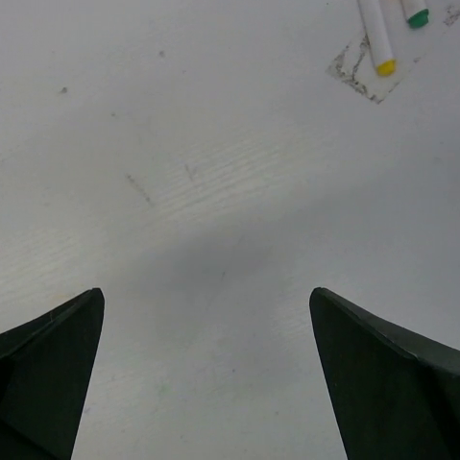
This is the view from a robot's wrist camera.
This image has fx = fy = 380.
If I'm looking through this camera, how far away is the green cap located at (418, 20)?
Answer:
roughly 24.8 cm
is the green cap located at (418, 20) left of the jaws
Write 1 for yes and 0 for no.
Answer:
0
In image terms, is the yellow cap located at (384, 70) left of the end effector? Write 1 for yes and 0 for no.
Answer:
0
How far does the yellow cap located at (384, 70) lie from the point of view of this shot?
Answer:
roughly 25.5 cm
